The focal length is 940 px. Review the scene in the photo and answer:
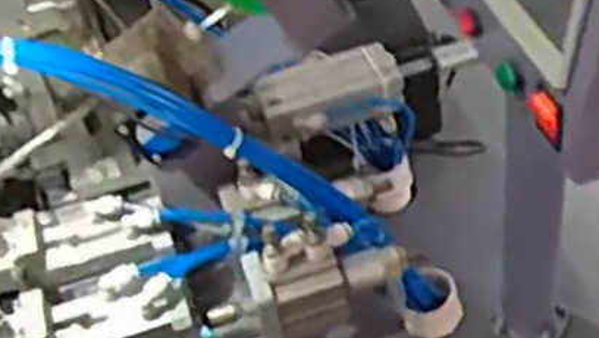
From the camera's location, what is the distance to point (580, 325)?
71.4 centimetres

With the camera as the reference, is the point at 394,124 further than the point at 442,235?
No

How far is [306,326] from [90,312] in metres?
0.13

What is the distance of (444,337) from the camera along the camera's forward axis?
723 mm

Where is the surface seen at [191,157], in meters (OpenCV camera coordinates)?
(-0.069, -0.007, 0.631)

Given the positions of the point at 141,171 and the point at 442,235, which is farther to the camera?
the point at 442,235

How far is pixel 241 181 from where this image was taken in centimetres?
64.5

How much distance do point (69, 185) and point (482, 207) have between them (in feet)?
1.21

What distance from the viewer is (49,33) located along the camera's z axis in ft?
2.06

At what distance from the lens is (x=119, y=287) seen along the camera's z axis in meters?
0.59

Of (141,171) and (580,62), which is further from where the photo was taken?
(141,171)

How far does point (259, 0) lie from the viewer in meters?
0.58

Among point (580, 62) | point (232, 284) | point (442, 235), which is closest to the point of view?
point (580, 62)

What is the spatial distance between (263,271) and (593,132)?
0.761 ft

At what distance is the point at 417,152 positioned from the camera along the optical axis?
0.89 m

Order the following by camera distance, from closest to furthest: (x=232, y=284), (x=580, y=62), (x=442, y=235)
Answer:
(x=580, y=62) → (x=232, y=284) → (x=442, y=235)

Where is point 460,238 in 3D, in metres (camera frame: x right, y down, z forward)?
(0.153, 0.066, 0.883)

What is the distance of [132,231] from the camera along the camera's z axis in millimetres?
629

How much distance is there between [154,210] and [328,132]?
0.16 m

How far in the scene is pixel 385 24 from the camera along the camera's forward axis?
862mm

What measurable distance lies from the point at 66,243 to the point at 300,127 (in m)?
0.18

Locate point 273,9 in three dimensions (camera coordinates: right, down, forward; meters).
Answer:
(-0.014, -0.096, 0.584)
